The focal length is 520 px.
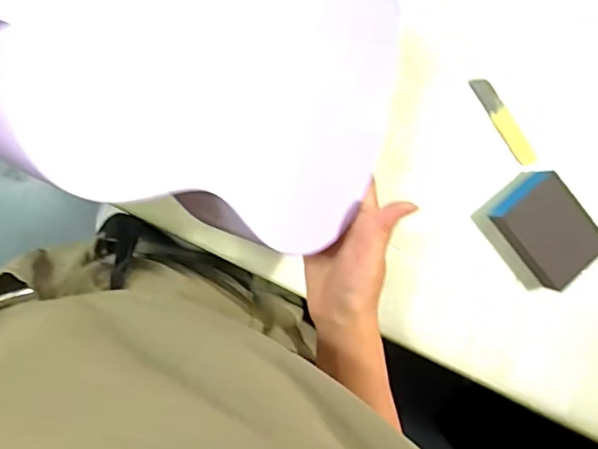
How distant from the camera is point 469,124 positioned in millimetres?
506

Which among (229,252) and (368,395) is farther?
(229,252)

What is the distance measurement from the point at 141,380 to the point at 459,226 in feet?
1.279

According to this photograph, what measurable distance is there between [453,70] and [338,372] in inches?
11.96

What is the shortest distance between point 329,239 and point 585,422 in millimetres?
374

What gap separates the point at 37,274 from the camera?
43.7 cm

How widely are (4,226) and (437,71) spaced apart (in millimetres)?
1003

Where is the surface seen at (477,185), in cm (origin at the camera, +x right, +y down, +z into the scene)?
(17.2, -3.7, 51.3)

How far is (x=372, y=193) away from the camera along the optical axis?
407 mm

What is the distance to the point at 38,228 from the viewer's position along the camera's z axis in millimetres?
1141

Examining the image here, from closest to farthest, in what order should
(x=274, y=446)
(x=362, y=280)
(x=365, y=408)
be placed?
1. (x=274, y=446)
2. (x=365, y=408)
3. (x=362, y=280)

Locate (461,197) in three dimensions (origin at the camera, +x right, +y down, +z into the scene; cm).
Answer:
(15.7, -2.7, 51.6)

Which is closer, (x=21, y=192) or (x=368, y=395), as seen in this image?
(x=368, y=395)

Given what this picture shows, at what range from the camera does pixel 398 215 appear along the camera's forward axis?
1.240ft

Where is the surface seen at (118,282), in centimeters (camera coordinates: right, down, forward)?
(-13.8, 4.4, 39.0)

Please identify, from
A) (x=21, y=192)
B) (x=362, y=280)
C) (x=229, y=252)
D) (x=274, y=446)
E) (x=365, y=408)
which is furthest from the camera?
(x=21, y=192)

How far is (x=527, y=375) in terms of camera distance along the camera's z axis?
21.45 inches

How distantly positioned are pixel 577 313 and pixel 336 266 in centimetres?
27.3

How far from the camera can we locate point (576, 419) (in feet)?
1.817

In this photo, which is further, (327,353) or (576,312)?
(576,312)

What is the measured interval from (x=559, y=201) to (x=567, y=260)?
0.190 feet

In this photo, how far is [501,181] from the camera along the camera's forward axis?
510 mm

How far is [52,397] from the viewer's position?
172 millimetres
